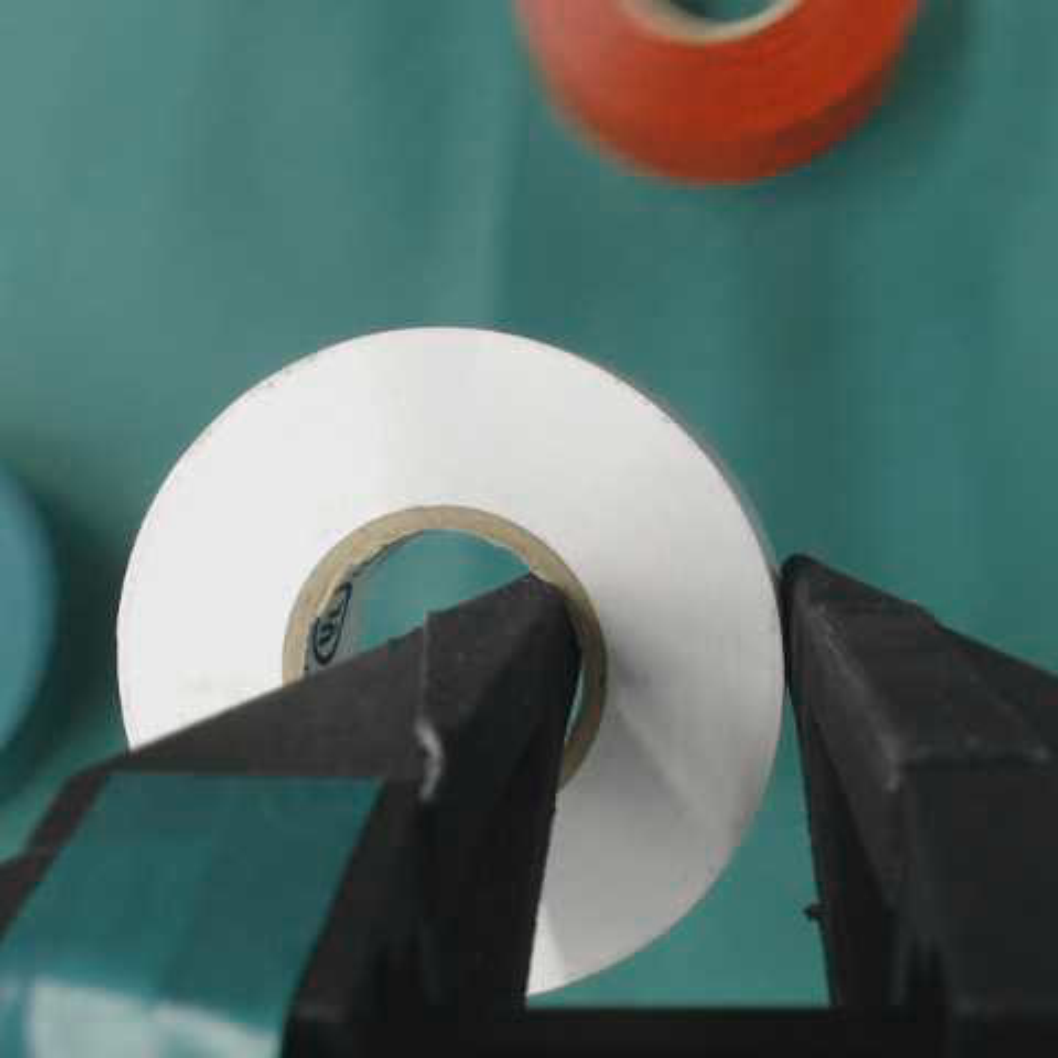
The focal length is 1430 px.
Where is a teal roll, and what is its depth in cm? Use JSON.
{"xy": [31, 640], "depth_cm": 24.4}
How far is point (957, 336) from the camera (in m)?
0.267
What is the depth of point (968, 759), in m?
0.092
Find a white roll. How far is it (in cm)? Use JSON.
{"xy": [389, 435], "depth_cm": 14.5}
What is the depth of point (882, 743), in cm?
9.9
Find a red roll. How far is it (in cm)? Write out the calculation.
Position in the image: (702, 100)
Endpoints: (552, 91), (882, 91)
Size in pixels = 882 - 552 = 330 px
True size ~ 6.2 cm
Depth = focal length * true size / size in pixels = 1430 * 6.2 / 330 = 26.9 cm
